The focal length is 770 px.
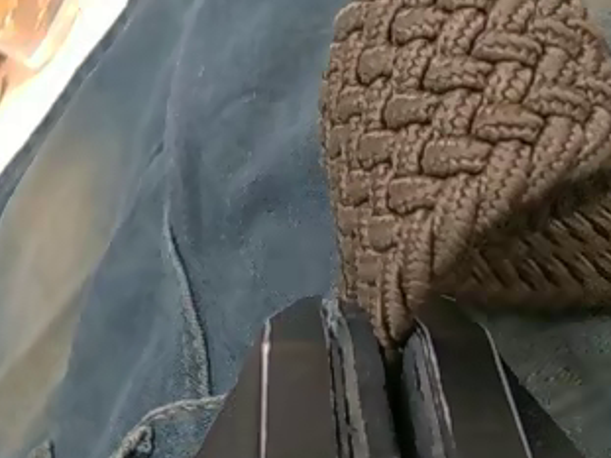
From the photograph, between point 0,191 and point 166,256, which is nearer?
point 166,256

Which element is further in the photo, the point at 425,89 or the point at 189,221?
the point at 189,221

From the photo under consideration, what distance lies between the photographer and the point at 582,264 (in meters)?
0.105

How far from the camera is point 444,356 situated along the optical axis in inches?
2.83

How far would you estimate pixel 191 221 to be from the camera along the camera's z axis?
0.752 feet

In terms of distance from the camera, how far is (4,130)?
0.530 m

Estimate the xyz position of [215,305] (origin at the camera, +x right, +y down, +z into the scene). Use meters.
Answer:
(-0.024, 0.021, 0.208)

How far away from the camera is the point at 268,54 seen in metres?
0.239

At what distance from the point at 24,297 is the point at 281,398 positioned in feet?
1.036

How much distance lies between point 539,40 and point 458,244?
2.7 cm

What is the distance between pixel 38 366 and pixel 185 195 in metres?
0.123

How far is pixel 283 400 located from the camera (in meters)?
0.068

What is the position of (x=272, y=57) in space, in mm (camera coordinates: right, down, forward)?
(-10, -51, 237)

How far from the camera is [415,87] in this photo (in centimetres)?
9.0

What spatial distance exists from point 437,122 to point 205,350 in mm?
129

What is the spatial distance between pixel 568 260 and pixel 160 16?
1.021 feet

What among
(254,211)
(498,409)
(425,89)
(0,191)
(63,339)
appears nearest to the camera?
(498,409)

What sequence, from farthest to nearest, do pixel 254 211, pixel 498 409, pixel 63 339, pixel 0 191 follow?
pixel 0 191 → pixel 63 339 → pixel 254 211 → pixel 498 409

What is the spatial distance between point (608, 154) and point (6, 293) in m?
0.347

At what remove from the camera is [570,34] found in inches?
3.54

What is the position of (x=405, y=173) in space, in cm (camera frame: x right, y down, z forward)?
(1.1, -0.6, 8.6)

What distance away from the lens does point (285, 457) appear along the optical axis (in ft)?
0.207

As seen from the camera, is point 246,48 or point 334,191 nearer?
point 334,191
